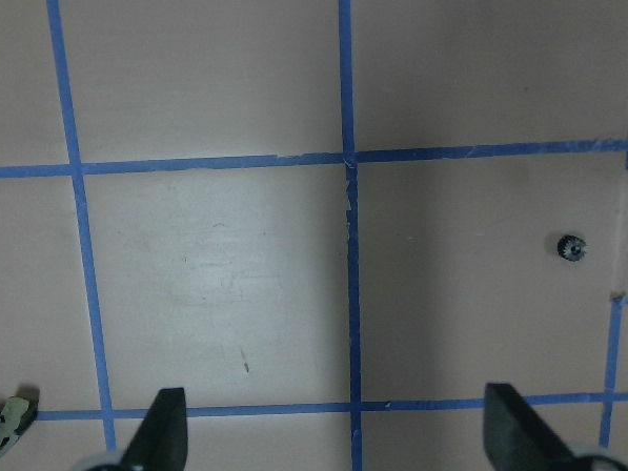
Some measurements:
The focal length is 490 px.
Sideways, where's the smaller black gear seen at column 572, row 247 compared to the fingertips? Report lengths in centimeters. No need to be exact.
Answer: Approximately 23 cm to the right.
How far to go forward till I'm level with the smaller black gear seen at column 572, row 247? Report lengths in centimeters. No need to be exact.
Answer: Estimated 27 cm.
